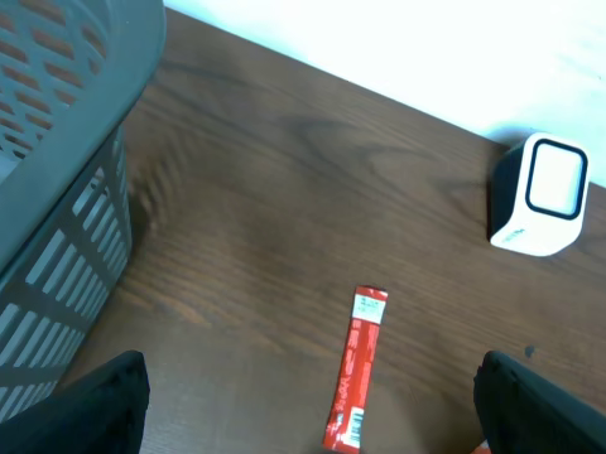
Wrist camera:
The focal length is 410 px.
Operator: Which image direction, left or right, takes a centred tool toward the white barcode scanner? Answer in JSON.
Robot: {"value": "right"}
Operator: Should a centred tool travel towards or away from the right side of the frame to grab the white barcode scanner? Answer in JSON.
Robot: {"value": "towards"}
